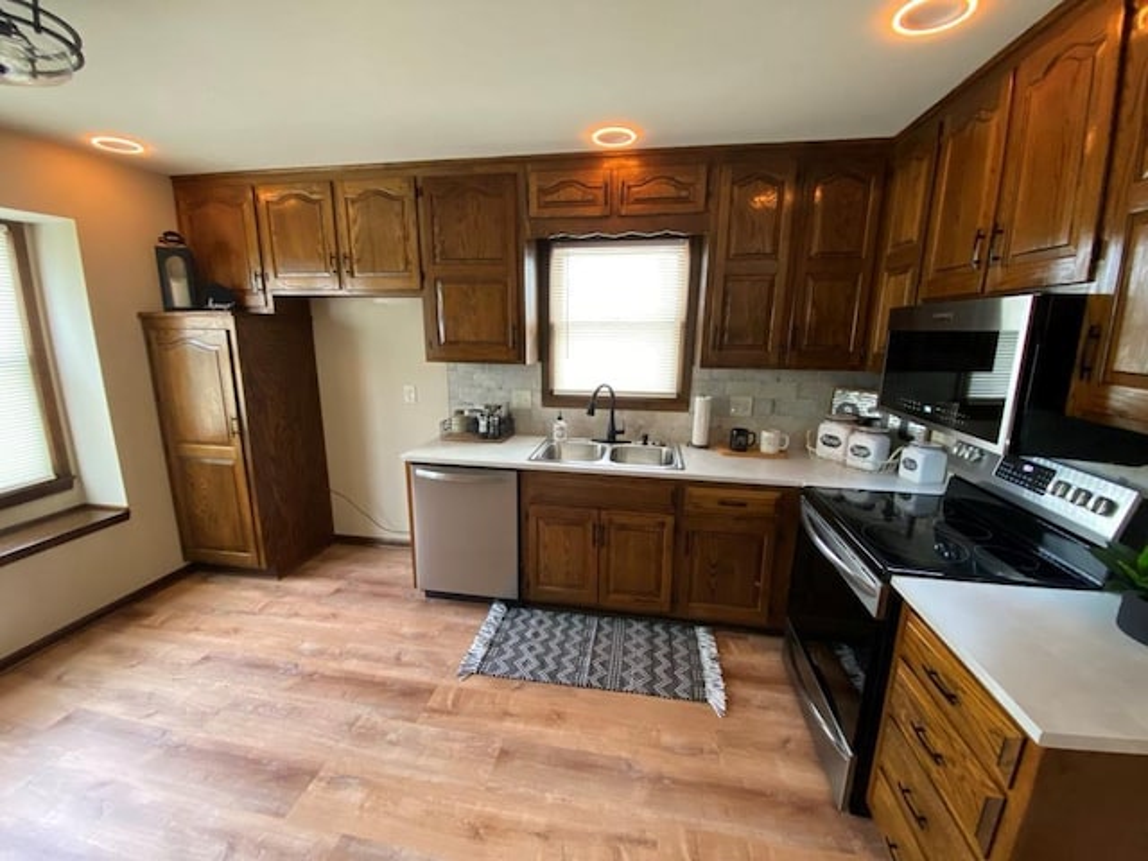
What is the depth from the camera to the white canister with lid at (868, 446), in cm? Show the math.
Edge pixels: (845, 449), (891, 449)
Real size across the view ≈ 21.7 cm
Apparent size = 891 − 845 = 46 px
Focal length ≈ 480 px
Distance from the camera = focal length × real size ÷ apparent size = 480 × 21.7 ÷ 46 = 226.4 cm
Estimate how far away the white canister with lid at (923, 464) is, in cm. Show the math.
Edge pixels: (898, 463), (948, 463)
Real size across the view ≈ 21.9 cm
Apparent size = 948 − 898 = 50 px
Distance from the camera = focal length × real size ÷ apparent size = 480 × 21.9 ÷ 50 = 210.2 cm
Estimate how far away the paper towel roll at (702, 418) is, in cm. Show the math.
Edge pixels: (702, 394), (699, 448)
Real size across the view ≈ 30.0 cm
Apparent size = √((702 − 699)² + (448 − 394)²) = 54 px
Distance from the camera = focal length × real size ÷ apparent size = 480 × 30.0 ÷ 54 = 266.7 cm
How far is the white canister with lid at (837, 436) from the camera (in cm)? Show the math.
Edge pixels: (839, 416), (825, 459)
Real size across the view ≈ 22.9 cm
Apparent size = √((839 − 825)² + (459 − 416)²) = 45 px
Distance from the camera = focal length × real size ÷ apparent size = 480 × 22.9 ÷ 45 = 244.3 cm
